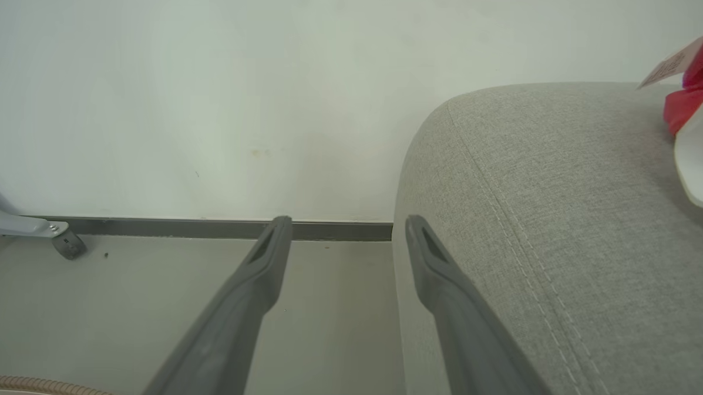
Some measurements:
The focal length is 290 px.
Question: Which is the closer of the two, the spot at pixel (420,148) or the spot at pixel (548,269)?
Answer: The spot at pixel (548,269)

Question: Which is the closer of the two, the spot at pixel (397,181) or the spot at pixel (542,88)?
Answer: The spot at pixel (542,88)

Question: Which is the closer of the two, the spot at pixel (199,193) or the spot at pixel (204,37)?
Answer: The spot at pixel (204,37)

